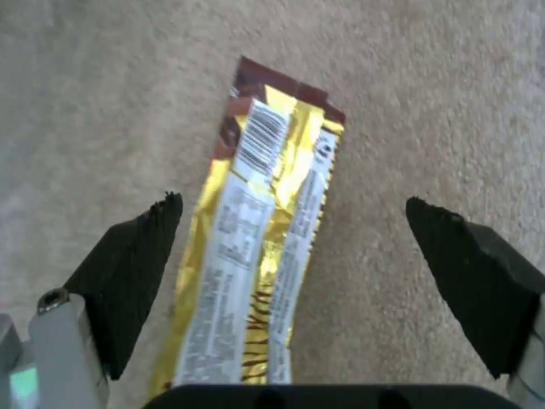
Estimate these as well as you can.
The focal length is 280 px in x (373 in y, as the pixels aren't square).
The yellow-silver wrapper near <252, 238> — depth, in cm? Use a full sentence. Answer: The camera is separated from the yellow-silver wrapper near <252, 238> by 15.8 centimetres.
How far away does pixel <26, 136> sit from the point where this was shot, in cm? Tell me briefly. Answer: The camera sees pixel <26, 136> at a depth of 19.8 centimetres.
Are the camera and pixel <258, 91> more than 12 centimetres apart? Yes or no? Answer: Yes.
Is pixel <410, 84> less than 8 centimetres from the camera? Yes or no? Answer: No.
